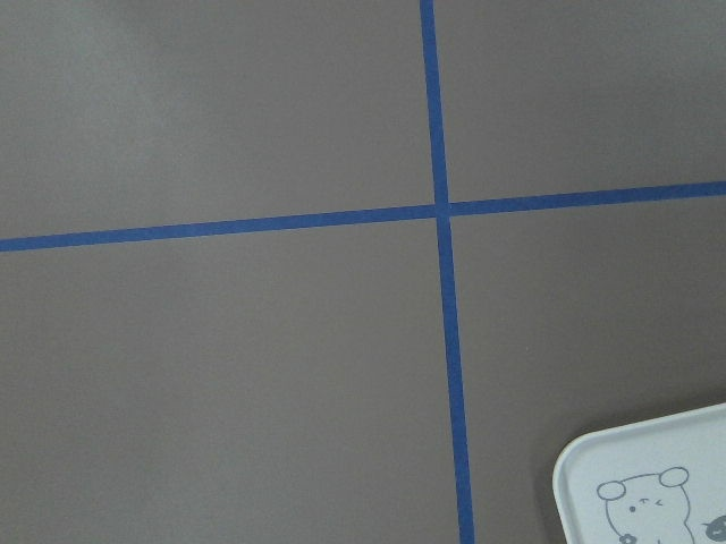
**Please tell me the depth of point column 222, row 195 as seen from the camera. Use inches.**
15.7 inches

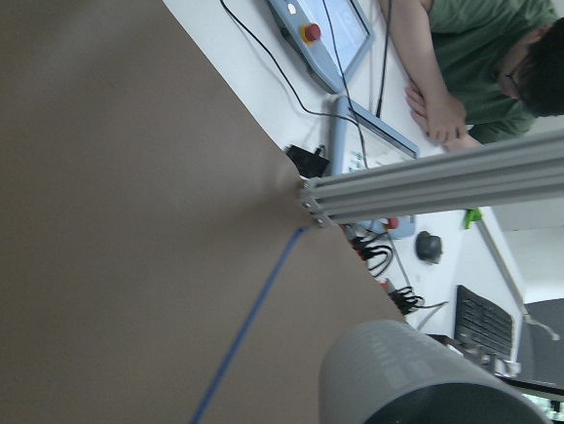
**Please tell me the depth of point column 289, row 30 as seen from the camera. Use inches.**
29.1 inches

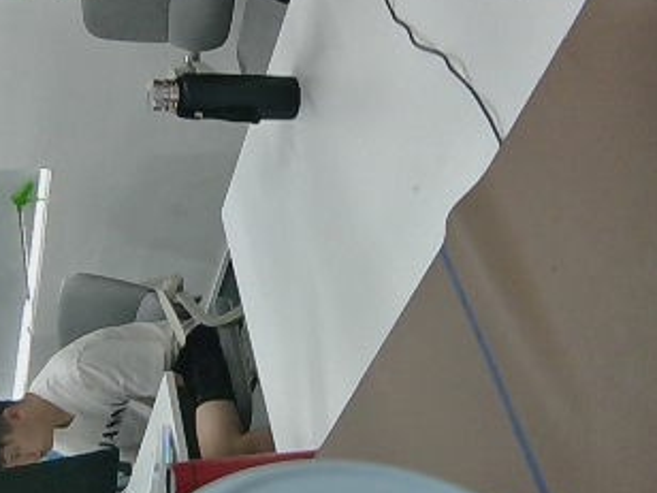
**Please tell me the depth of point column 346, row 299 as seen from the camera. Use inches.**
53.4 inches

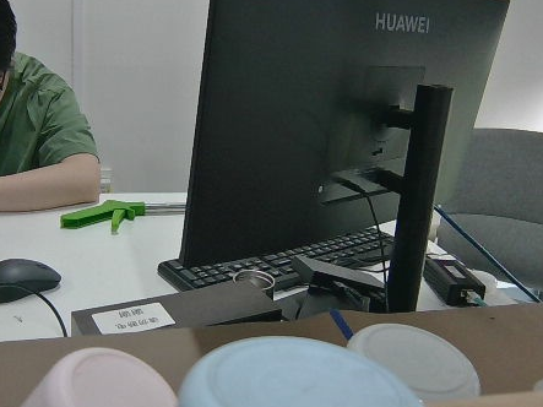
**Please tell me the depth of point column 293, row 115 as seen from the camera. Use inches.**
23.6 inches

